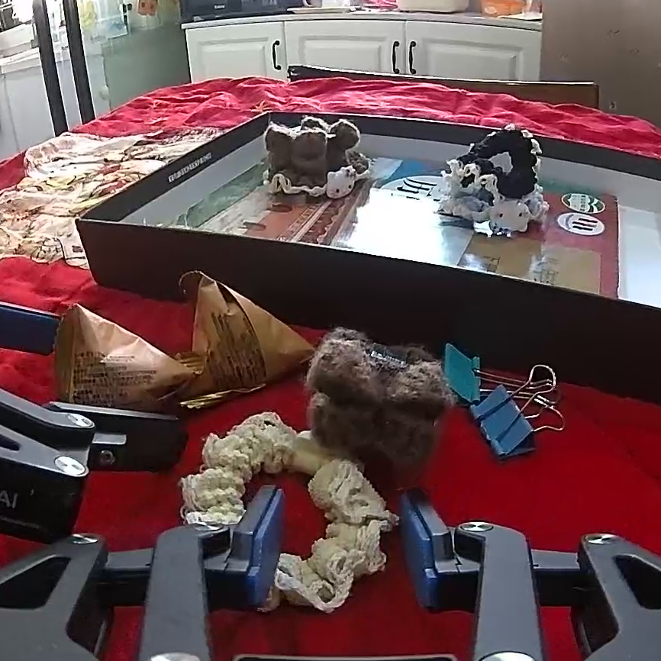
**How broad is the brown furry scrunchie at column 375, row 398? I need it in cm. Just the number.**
4.1

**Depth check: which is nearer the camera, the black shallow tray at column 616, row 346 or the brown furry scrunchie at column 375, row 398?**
brown furry scrunchie

